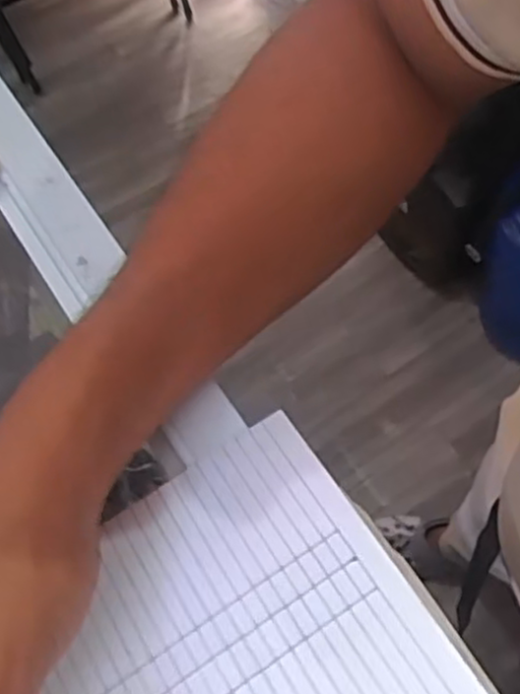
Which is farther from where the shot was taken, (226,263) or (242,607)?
(226,263)

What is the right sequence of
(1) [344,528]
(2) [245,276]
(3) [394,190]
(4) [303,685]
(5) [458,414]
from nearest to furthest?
1. (4) [303,685]
2. (1) [344,528]
3. (2) [245,276]
4. (3) [394,190]
5. (5) [458,414]

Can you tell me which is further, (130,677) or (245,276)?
(245,276)

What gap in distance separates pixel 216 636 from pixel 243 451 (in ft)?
0.237

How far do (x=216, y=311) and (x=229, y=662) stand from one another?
13.0cm

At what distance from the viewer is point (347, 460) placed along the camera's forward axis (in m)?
1.384

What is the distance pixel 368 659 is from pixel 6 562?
122mm

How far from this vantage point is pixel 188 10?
215.1 cm

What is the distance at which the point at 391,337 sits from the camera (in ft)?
4.968

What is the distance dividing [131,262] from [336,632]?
0.517 feet

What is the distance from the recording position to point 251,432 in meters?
0.298

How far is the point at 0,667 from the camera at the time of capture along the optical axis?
216mm

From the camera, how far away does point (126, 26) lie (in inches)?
83.94

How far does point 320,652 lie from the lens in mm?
246

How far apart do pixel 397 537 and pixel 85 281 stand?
1.020m

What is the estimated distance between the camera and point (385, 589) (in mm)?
253

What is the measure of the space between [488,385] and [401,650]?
1283mm

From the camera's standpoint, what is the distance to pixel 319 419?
1.447 metres

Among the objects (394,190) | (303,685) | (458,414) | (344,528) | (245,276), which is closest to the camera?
(303,685)

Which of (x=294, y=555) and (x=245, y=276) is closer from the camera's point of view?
(x=294, y=555)

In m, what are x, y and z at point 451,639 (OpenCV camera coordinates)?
(0.067, 0.102, 0.242)

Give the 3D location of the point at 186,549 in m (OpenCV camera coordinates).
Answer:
(-0.027, 0.077, 0.276)

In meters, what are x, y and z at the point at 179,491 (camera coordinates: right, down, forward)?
(-0.031, 0.058, 0.292)
